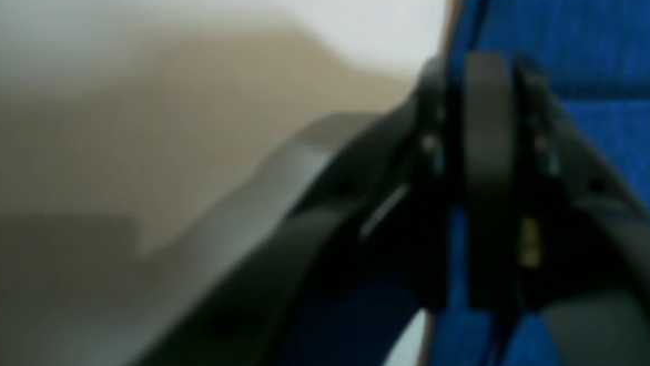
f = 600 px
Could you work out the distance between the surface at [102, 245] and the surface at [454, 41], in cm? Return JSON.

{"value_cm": 10.4}

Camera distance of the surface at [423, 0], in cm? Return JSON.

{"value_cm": 15.7}

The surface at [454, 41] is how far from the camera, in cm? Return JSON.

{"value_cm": 15.5}

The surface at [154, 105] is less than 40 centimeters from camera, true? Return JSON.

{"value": true}

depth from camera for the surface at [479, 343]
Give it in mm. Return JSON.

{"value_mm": 160}

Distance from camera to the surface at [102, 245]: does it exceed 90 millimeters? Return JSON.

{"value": true}

